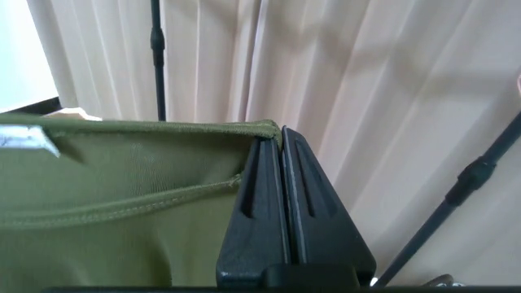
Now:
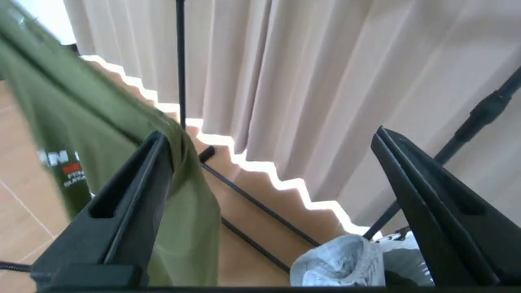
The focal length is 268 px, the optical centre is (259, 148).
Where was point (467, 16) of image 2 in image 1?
[440, 74]
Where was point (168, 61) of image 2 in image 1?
[150, 113]
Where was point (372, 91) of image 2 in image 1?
[356, 142]
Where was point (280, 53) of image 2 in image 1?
[262, 106]
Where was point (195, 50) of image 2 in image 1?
[178, 103]
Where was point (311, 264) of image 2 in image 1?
out of view
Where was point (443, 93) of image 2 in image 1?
[426, 144]
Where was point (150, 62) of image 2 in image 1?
[132, 114]
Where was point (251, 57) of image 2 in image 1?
[233, 110]
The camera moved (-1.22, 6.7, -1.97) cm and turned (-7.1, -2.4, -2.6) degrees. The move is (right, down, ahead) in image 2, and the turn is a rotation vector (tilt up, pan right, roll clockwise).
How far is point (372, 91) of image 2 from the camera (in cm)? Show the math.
Match in image 1: (356, 142)
Lens distortion: small
Corrected for the turn = (356, 142) rotated by (7.1, 2.4, 2.6) degrees = (371, 113)
Shift in y = 113 − 91 = 22 px
Pixels from centre = 113 − 148 = -35 px
Depth = (focal length × move down − pixels from centre × move ahead) ÷ shift = (268 × 6.7 − (-35) × (-1.97)) ÷ 22 = (1795.6 − 68.95) ÷ 22 = 1726.65 ÷ 22 = 78.5 cm
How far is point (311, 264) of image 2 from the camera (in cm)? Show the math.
Match in image 1: out of view, so can't triangulate
Depth ≈ 53.2 cm
